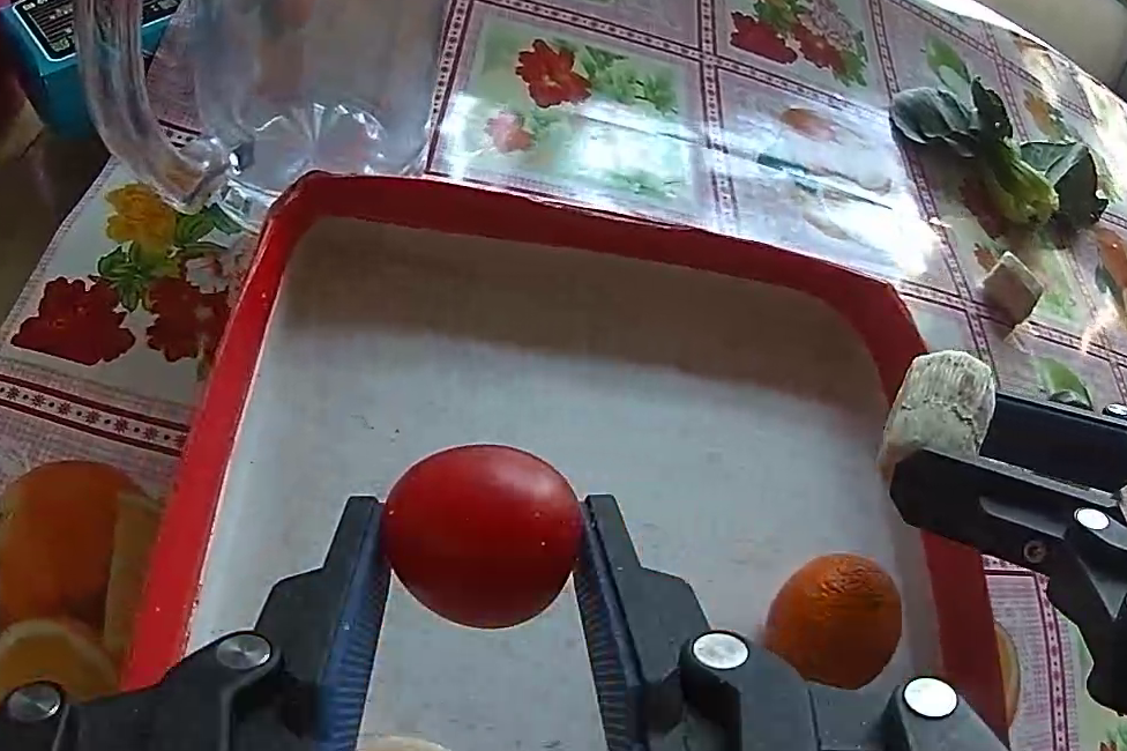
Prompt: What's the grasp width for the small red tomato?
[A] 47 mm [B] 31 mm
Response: B

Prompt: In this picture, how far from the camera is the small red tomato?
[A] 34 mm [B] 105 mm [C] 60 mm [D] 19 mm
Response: B

